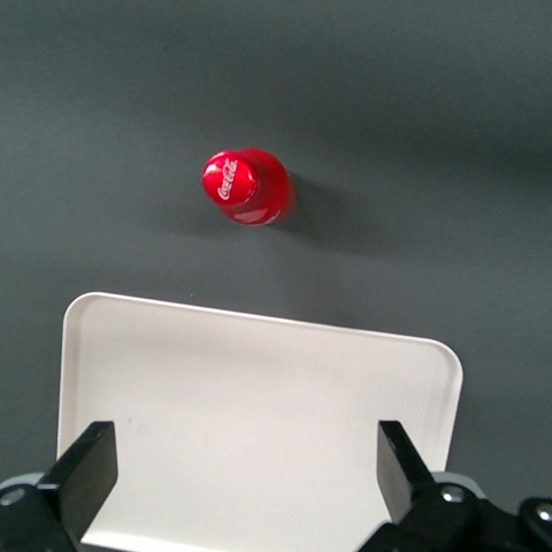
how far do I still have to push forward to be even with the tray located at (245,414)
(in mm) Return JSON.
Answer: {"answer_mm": 268}
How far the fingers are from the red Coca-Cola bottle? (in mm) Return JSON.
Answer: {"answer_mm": 123}
